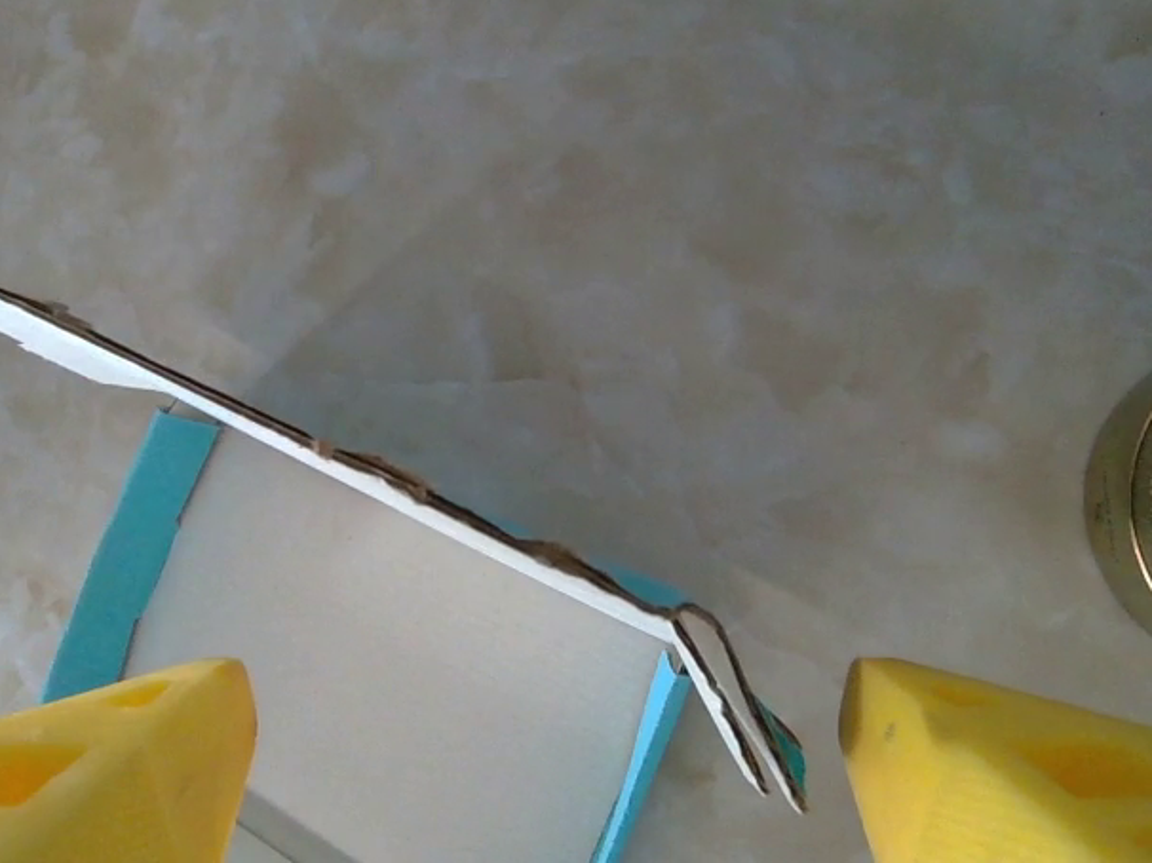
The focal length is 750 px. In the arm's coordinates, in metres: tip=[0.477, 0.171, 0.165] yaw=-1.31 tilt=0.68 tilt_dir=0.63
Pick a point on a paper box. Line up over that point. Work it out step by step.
Paper box: pixel (470, 690)
Going straight down, the gripper lands at: (679, 605)
Gap right in the picture ≈ -0.071 m
Gap up in the picture ≈ -0.030 m
Picture right, in the arm's axes = (cos(yaw), sin(yaw)) = (cos(-1.31), sin(-1.31)) = (0.258, -0.966)
Picture up, in the arm's axes = (-sin(yaw), cos(yaw)) = (0.966, 0.258)
Move = gap right × picture right + gap up × picture up = -0.071 × (0.258, -0.966) + (-0.030) × (0.966, 0.258) = (-0.047, 0.061) m
Target = tip + move = (0.477, 0.171) + (-0.047, 0.061) = (0.430, 0.232) m
Distance to move = √((-0.047)² + 0.061²) = 0.077 m
Lined up before moving (within 0.02 m)? 0.077 ≥ 0.02, so no
